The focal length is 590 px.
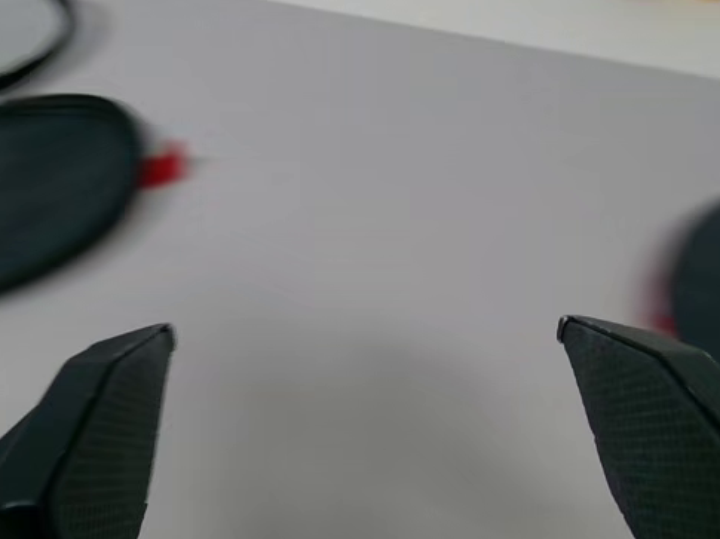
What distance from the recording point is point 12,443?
0.062 m

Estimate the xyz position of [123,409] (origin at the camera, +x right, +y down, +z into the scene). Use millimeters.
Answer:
(-31, 18, 74)

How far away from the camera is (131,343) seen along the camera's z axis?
0.274ft

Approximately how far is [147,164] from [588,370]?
0.883 feet

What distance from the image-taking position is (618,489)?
88mm

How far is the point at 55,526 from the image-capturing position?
56 millimetres

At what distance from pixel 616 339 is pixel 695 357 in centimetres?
1.2

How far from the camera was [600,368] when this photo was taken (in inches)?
3.72

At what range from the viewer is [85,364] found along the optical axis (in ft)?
0.245

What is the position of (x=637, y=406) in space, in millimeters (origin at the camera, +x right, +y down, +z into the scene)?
(38, 19, 83)

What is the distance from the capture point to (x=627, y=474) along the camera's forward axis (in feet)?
0.281

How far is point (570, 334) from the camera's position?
4.19 inches

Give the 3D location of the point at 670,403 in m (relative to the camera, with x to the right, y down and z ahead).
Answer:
(0.039, 0.017, 0.076)

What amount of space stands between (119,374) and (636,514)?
0.074 meters

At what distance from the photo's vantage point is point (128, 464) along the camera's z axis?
75mm
